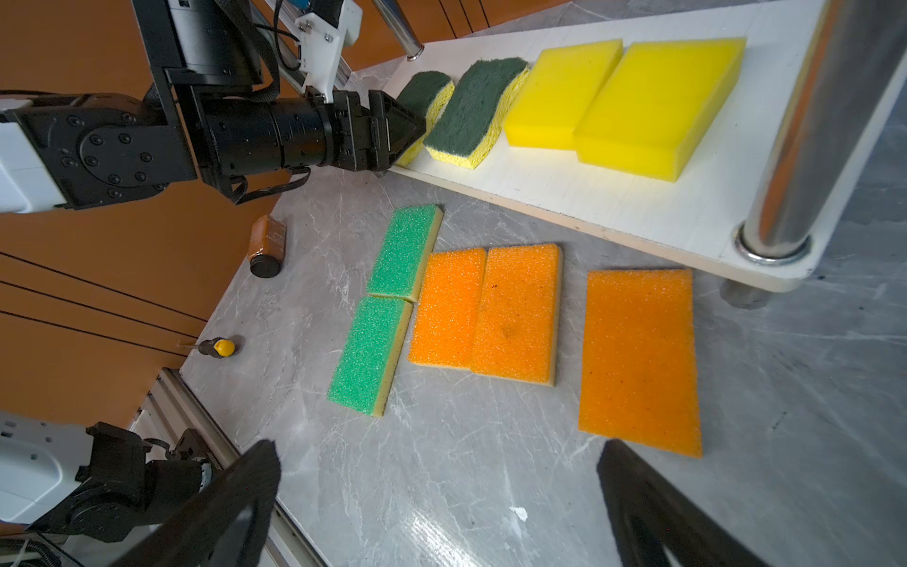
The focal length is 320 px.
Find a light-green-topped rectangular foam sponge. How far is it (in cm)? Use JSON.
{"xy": [363, 374], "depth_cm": 34.1}
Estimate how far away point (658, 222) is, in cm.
20.6
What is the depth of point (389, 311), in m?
0.360
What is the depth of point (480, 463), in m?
0.262
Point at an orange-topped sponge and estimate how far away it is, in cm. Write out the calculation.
Position in the image: (637, 398)
Opposite edges: (636, 271), (640, 442)
Size in the image = √((640 - 636)² + (442 - 271)²) = 171 px
Physical size ≈ 11.2 cm
Depth = focal length · physical size / size in the image = 320 · 11.2 / 171 = 21.0 cm
